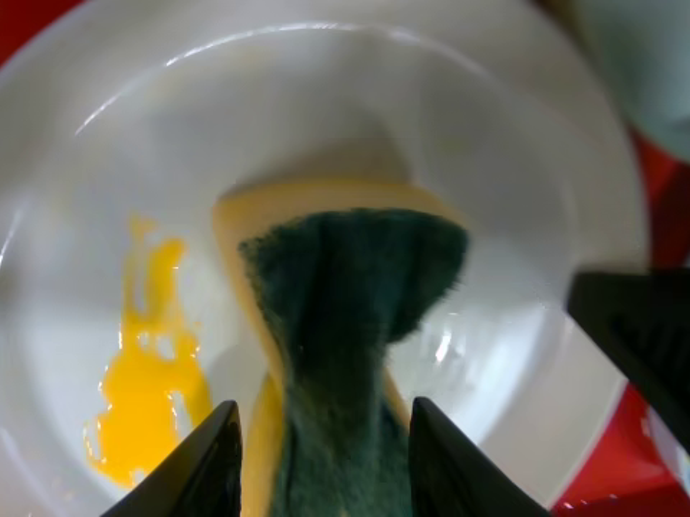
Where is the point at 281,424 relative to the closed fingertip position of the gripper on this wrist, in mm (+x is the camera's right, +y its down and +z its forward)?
(-11, 5, 13)

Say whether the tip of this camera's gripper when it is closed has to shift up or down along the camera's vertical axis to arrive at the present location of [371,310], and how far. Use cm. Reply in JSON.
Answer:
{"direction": "up", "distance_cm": 2.3}

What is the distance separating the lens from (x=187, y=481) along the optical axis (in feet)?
0.202

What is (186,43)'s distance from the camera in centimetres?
10.1

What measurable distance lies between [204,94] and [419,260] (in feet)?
0.203

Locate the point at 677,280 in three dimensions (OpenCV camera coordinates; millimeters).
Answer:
(93, 6, 132)

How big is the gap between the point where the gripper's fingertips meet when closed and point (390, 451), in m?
0.024

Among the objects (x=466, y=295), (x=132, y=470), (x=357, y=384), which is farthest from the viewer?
(x=466, y=295)

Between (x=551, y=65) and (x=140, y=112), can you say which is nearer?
(x=140, y=112)

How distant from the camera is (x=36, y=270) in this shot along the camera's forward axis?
103mm

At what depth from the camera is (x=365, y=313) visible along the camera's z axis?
0.097 meters

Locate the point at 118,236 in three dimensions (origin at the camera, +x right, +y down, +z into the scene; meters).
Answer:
(-0.053, -0.005, 0.107)

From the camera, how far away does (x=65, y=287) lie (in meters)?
0.106

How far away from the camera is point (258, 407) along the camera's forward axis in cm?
12.9

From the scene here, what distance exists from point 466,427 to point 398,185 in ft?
0.301

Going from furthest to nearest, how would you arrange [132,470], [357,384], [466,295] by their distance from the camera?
[466,295]
[132,470]
[357,384]

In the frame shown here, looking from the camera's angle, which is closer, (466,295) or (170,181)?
(170,181)

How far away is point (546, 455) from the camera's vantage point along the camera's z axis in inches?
6.63

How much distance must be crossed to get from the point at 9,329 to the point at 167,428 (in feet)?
0.151

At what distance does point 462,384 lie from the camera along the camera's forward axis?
160mm

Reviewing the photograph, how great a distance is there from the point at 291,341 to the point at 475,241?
0.074 m

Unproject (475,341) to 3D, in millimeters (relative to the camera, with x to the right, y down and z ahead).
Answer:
(43, 28, 157)

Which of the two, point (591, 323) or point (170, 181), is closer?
point (170, 181)

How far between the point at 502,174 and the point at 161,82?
0.097m

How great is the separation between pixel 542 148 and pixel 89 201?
4.90 inches

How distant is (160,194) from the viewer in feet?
0.356

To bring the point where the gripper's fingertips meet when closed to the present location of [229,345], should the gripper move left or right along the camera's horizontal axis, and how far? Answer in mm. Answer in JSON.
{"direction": "left", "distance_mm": 27}
